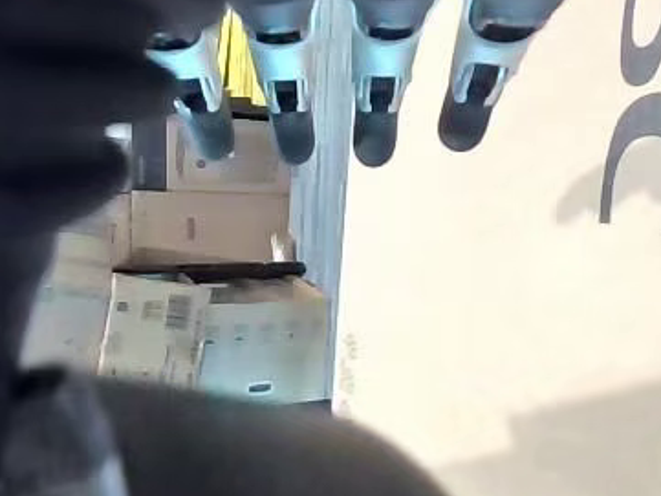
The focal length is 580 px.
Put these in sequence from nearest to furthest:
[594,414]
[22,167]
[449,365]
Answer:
[22,167] → [594,414] → [449,365]

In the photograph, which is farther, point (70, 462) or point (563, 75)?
point (563, 75)

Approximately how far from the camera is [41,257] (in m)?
0.07

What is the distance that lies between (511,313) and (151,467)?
0.28 metres

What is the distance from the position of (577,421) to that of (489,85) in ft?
0.67

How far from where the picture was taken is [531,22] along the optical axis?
0.12 metres

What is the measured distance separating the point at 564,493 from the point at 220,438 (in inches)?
10.48

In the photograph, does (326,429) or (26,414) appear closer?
(26,414)

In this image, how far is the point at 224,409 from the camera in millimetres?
88

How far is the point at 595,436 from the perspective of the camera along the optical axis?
10.95 inches

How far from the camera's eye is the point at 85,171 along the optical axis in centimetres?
6.4

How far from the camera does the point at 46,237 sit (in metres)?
0.06

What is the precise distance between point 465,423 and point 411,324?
8.3 cm

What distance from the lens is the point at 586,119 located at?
285mm

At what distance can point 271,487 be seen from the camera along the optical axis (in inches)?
3.04

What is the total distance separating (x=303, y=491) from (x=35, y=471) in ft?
0.11

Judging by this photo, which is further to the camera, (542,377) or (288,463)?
(542,377)

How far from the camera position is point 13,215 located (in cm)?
5.9

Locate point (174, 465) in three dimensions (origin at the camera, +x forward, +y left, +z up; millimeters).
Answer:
(74, 20, -28)

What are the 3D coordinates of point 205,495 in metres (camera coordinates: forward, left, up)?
(0.074, 0.016, -0.031)

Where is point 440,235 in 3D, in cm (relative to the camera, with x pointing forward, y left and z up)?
(39.3, -7.3, 0.8)

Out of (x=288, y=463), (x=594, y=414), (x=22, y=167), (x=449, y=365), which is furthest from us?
(x=449, y=365)

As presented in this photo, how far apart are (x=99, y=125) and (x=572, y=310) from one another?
27.5 cm
